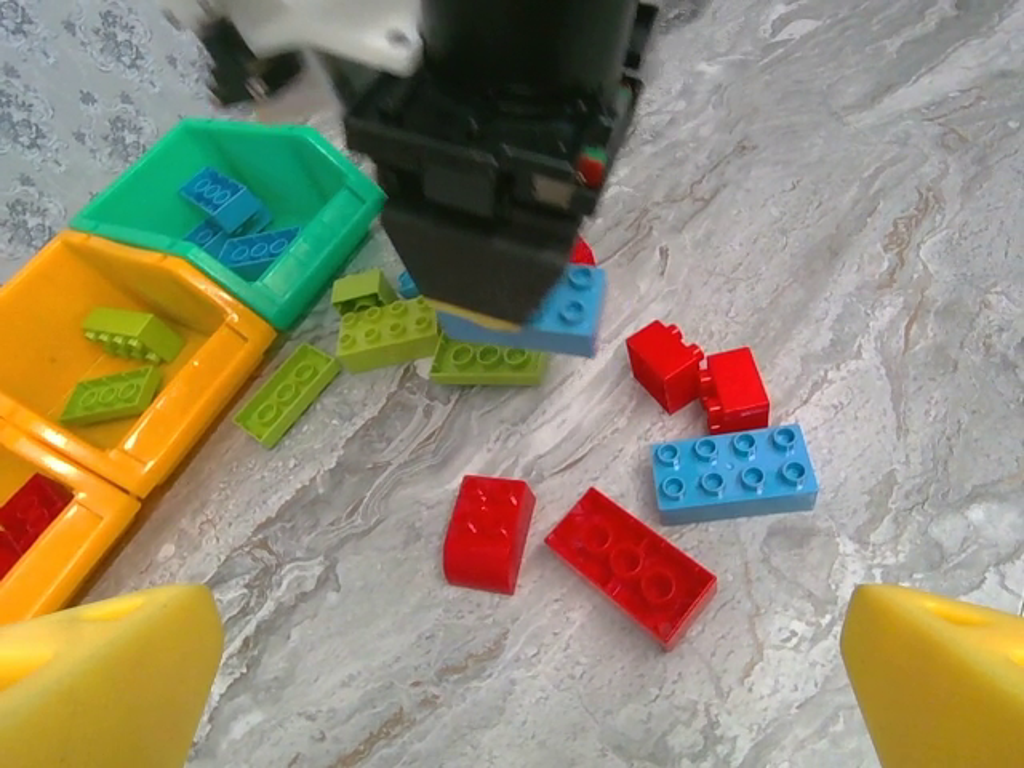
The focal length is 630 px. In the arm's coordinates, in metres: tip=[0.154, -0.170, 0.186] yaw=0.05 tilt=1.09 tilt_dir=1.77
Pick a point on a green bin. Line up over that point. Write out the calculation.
Green bin: pixel (346, 188)
Going straight down, the gripper lands at: (665, 748)
Gap right in the picture ≈ -0.161 m
Gap up in the picture ≈ 0.325 m
Picture right, in the arm's axes = (cos(yaw), sin(yaw)) = (cos(0.05), sin(0.05)) = (0.999, 0.050)
Picture up, in the arm's axes = (-sin(yaw), cos(yaw)) = (-0.050, 0.999)
Move = gap right × picture right + gap up × picture up = -0.161 × (0.999, 0.050) + 0.325 × (-0.050, 0.999) = (-0.177, 0.317) m
Target = tip + move = (0.154, -0.170) + (-0.177, 0.317) = (-0.023, 0.147) m
Distance to move = √((-0.177)² + 0.317²) = 0.363 m
Already lined up (within 0.02 m)? 0.363 ≥ 0.02, so no
